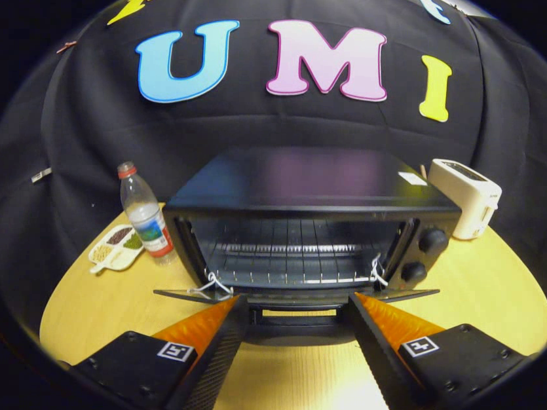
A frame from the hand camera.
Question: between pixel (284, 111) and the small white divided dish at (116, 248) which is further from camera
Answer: pixel (284, 111)

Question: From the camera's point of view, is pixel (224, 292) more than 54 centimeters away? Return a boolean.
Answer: false

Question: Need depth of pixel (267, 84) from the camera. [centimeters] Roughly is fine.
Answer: 50

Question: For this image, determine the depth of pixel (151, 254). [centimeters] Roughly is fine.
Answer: 33

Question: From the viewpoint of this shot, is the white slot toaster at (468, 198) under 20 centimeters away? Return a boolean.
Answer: false

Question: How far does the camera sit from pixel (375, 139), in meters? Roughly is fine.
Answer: 0.58

